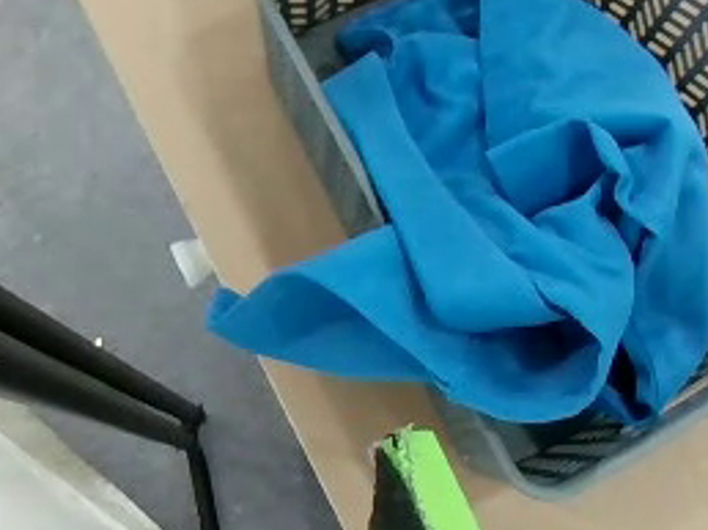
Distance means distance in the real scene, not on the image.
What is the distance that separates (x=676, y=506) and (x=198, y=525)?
35.71 inches

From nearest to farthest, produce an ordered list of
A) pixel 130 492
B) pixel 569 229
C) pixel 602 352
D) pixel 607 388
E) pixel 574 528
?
pixel 602 352 → pixel 569 229 → pixel 607 388 → pixel 574 528 → pixel 130 492

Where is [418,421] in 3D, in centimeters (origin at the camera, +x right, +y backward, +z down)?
(3.7, -54.5, 8.6)

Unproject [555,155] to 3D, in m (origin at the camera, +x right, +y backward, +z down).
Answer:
(0.092, -0.444, -0.048)

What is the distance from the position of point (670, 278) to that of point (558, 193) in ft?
0.23

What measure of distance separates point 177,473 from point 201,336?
0.20 m

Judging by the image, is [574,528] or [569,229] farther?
[574,528]

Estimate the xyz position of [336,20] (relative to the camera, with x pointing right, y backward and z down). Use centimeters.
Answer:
(-0.8, -58.2, -14.4)

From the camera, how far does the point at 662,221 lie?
1.358 feet

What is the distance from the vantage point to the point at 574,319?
0.38 meters

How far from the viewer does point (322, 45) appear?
0.58m

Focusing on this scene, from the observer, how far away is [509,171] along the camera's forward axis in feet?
1.47

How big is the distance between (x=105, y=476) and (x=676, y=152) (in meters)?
1.14

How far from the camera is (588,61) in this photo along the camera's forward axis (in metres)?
0.50

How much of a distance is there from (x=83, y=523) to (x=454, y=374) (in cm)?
93.8

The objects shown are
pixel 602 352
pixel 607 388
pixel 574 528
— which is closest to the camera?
pixel 602 352

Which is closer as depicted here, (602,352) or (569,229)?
(602,352)

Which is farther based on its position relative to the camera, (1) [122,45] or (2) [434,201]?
(1) [122,45]

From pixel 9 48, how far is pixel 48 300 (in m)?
0.42

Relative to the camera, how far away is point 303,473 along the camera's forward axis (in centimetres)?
139.6

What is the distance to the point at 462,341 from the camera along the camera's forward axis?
1.342ft

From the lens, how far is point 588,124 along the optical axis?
43.7 centimetres

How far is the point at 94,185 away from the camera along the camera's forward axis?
1461 millimetres
